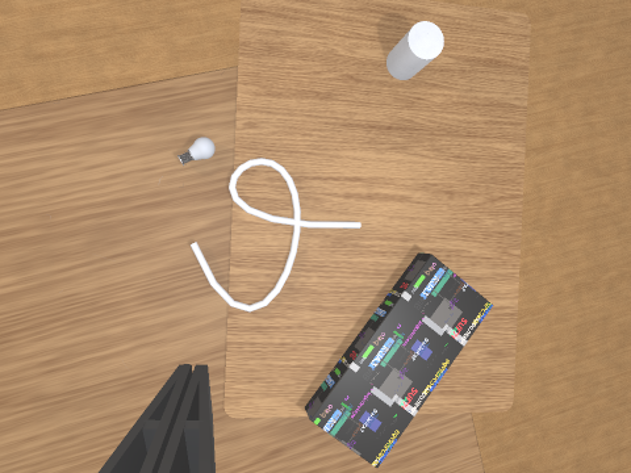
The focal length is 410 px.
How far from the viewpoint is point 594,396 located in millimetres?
1606

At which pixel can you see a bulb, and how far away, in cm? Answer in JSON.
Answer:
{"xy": [199, 150], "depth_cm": 37.6}

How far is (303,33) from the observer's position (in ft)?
1.349

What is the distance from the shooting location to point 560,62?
1.557 m

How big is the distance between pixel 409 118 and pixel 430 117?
23 millimetres

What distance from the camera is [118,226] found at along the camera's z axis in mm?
380

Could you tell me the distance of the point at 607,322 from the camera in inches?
63.51

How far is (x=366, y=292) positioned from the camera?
0.429 m

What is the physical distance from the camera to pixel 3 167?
0.358m

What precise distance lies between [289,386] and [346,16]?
0.378 metres

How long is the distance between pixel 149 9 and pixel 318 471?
136.4 centimetres

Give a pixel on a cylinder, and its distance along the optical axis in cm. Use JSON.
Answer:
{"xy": [416, 50], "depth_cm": 38.0}

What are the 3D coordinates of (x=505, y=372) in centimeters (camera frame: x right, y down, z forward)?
(20.6, 14.8, 46.3)

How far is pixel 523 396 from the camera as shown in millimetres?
1545

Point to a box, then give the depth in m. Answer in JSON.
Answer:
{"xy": [397, 359], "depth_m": 0.405}

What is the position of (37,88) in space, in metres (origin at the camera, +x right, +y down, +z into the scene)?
(-0.837, -0.445, 1.191)

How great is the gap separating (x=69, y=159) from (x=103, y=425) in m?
0.252
